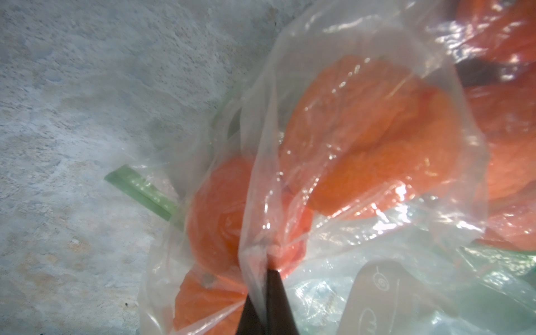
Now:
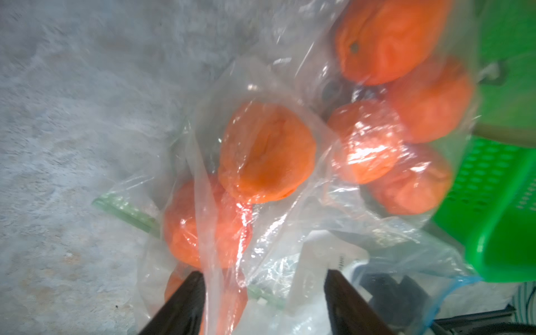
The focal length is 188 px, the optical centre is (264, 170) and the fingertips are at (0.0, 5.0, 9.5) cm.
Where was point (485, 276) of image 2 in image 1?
out of view
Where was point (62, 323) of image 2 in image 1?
[65, 315]
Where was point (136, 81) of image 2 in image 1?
[175, 22]
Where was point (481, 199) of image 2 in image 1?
out of view
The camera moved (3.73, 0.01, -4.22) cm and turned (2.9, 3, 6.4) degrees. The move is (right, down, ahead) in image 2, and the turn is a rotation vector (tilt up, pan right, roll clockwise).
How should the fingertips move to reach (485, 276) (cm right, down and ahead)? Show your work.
In image 1: out of view, so can't triangulate
Depth by eye ≈ 19.0 cm
Right of the camera ≈ 22.5 cm
Down from the camera ≈ 10.0 cm
From the fingertips = (right, down, depth) - fingertips = (22.5, 10.0, 19.0) - (0.0, 5.0, 9.5) = (22.5, 5.0, 9.5) cm
Between the fingers? no
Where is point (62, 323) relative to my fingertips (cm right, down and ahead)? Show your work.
In image 1: (65, 315)
Lens distortion: small
Without the rotation = (65, 315) rotated by (-2.9, -3, -6.4) degrees = (53, 365)
Parallax in y = 365 - 323 = 42 px
Pixels from centre = 365 - 170 = 195 px
Depth = (focal length × move down - pixels from centre × move ahead) / parallax = (188 × 0.01 - 195 × (-4.22)) / 42 = (1.88 - (-822.9)) / 42 = 824.78 / 42 = 19.6 cm
Right of the camera ≈ -21.2 cm
Down from the camera ≈ 15.0 cm
From the fingertips = (right, down, depth) - fingertips = (-21.2, 15.0, 19.6) - (0.0, 5.0, 9.5) = (-21.2, 10.0, 10.1) cm
Between the fingers? no
